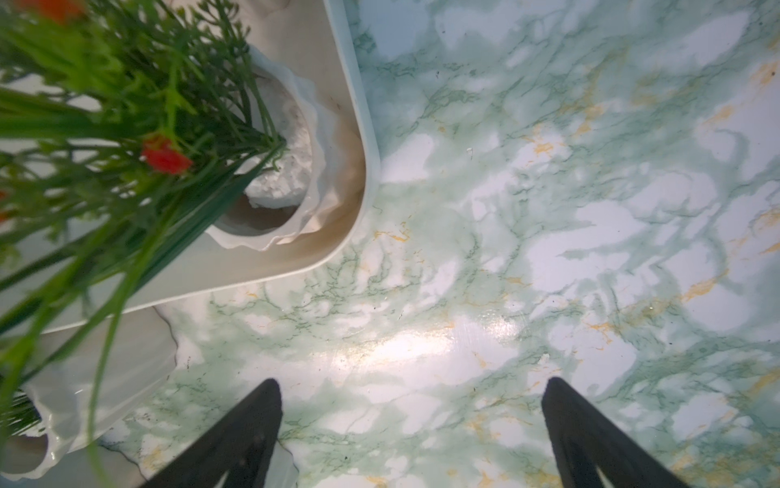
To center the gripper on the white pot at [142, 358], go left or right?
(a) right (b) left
(b) left
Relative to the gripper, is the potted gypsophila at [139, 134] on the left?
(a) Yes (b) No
(a) Yes
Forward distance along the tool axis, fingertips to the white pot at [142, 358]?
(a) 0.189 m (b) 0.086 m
(b) 0.086 m
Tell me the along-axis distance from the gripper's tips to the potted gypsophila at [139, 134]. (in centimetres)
1.0 cm
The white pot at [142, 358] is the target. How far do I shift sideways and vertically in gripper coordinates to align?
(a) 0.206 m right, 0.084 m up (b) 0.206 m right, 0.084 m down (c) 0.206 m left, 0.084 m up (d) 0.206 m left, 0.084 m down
(d) 0.206 m left, 0.084 m down
